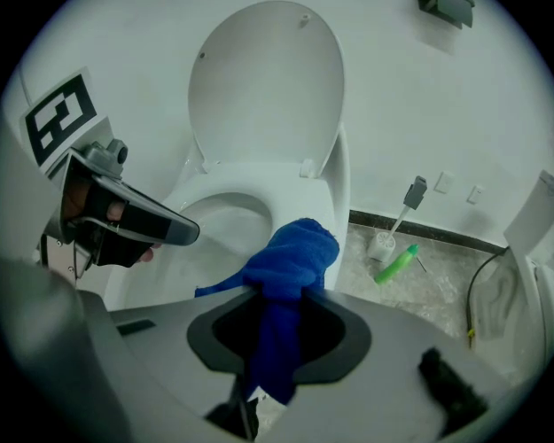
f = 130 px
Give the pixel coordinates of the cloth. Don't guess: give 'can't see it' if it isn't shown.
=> <292, 260>
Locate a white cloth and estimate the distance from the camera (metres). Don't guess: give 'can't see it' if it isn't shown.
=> can't see it
